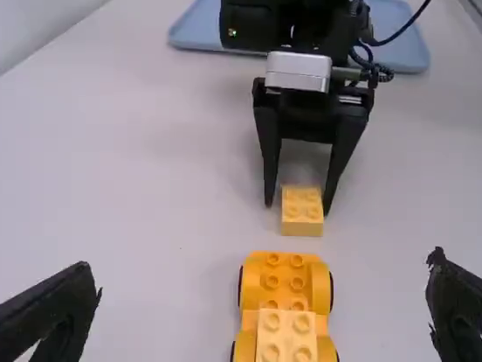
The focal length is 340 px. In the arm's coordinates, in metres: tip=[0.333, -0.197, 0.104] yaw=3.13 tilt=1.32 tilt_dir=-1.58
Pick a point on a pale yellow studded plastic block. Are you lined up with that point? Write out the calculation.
Pale yellow studded plastic block: at (302, 206)
Spot straight below the gripper: below the picture
Gap right in the picture ≈ 0.028 m
Gap up in the picture ≈ 0.132 m
Picture right, in the arm's axes = (cos(yaw), sin(yaw)) = (cos(3.13), sin(3.13)) = (-1.000, 0.012)
Picture up, in the arm's axes = (-sin(yaw), cos(yaw)) = (-0.012, -1.000)
Move = gap right × picture right + gap up × picture up = 0.028 × (-1.000, 0.012) + 0.132 × (-0.012, -1.000) = (-0.030, -0.132) m
Goal = tip + move = (0.333, -0.197) + (-0.030, -0.132) = (0.303, -0.329) m
Distance to move = √((-0.030)² + (-0.132)²) = 0.135 m
Lined up (within 0.02 m)? 0.135 ≥ 0.02, so no
